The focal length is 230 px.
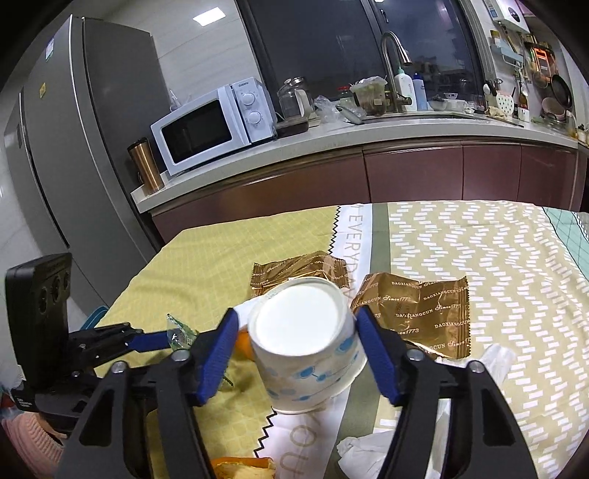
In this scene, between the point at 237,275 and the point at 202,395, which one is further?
the point at 237,275

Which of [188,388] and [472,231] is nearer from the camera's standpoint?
[188,388]

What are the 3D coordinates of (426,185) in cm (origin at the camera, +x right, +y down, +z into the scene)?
(39.9, -21.2, 58.6)

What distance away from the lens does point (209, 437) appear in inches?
4.90

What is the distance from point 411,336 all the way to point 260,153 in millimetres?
570

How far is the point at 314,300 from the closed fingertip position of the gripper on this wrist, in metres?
0.018

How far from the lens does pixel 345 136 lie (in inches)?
20.80

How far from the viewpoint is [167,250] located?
0.415 meters

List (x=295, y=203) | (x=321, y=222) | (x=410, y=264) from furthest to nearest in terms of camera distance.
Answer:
(x=295, y=203), (x=321, y=222), (x=410, y=264)

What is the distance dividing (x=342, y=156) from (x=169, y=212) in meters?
0.576

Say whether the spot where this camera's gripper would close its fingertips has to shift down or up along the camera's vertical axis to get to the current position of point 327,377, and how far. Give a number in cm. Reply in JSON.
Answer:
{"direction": "down", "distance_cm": 3.4}

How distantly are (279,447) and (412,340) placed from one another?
12.1cm

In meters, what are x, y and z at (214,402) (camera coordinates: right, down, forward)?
(-0.068, 0.124, 0.152)

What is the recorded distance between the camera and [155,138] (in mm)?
688

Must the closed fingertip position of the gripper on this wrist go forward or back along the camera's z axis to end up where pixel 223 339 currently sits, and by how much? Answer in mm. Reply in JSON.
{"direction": "back", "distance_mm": 35}

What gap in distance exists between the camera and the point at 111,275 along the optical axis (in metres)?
0.618

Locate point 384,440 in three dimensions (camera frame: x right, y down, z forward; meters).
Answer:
(0.057, 0.119, 0.101)

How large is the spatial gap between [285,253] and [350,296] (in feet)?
0.379

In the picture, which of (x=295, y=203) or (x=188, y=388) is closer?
(x=188, y=388)

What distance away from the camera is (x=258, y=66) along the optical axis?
0.821 metres

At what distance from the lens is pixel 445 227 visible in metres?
0.238

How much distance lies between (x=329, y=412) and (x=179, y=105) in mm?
1165

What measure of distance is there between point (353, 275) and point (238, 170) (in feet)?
1.633

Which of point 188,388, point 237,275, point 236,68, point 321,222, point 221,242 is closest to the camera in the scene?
point 188,388

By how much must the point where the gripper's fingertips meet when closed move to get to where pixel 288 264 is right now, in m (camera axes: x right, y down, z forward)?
(-0.009, -0.026, 0.126)

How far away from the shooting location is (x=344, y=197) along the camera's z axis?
632mm

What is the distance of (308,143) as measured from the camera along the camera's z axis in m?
0.547
